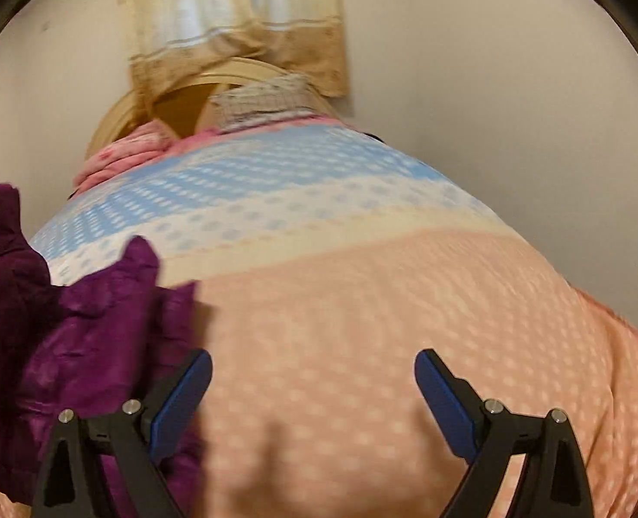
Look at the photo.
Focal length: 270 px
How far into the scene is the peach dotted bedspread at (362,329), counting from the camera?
It's roughly 0.209 m from the lens.
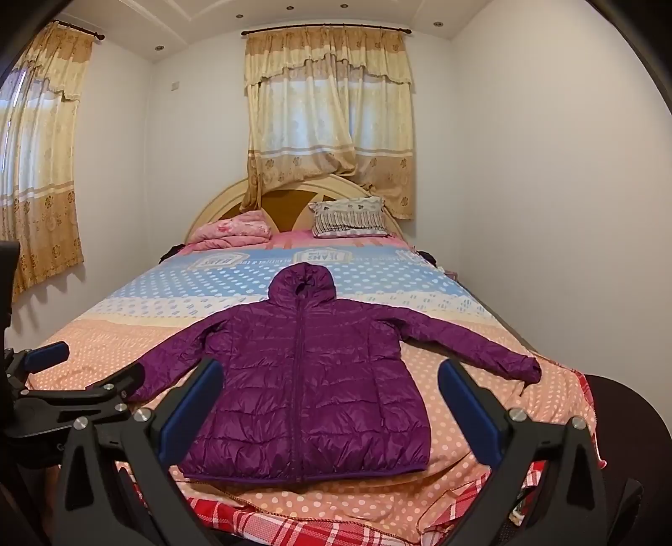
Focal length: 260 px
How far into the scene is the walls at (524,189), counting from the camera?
It's roughly 1.172 m from the lens.
